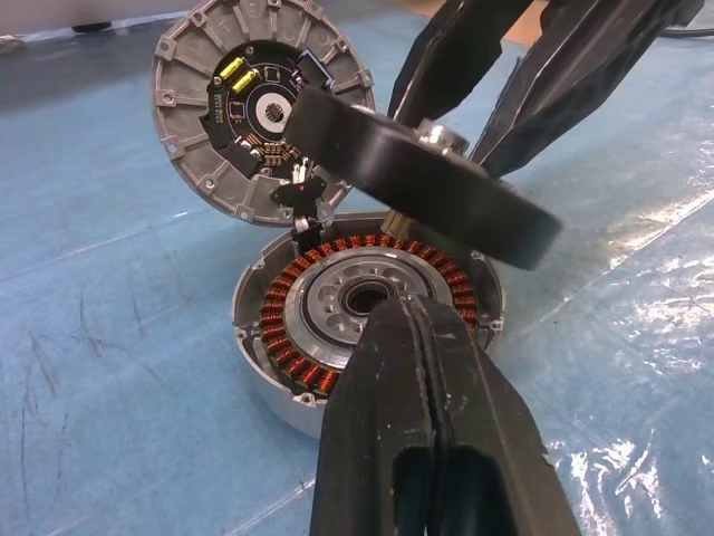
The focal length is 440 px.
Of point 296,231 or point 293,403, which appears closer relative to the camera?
point 293,403

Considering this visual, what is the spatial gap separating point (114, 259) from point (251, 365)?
0.442ft

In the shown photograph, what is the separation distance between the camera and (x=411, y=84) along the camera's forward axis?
142 millimetres

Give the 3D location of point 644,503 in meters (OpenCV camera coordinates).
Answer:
(0.086, 0.071, 0.134)

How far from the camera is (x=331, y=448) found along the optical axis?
62 mm

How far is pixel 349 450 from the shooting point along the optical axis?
0.060 metres

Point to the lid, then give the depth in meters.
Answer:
(256, 106), 0.175 meters

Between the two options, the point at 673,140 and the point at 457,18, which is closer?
the point at 457,18

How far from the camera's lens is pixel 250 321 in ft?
0.535

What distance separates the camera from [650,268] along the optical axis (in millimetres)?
204

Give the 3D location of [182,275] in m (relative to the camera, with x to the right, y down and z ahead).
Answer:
(-0.088, 0.002, 0.220)

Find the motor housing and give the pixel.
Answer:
(330,317)

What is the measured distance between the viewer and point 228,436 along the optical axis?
15.7 cm

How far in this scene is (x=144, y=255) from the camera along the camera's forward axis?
0.234m

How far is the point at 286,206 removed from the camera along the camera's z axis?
18.0 centimetres

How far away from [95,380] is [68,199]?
0.511 feet

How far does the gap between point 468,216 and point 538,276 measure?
0.123m

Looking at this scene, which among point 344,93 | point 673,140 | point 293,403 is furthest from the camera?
point 673,140

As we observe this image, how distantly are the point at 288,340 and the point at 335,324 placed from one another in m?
0.017
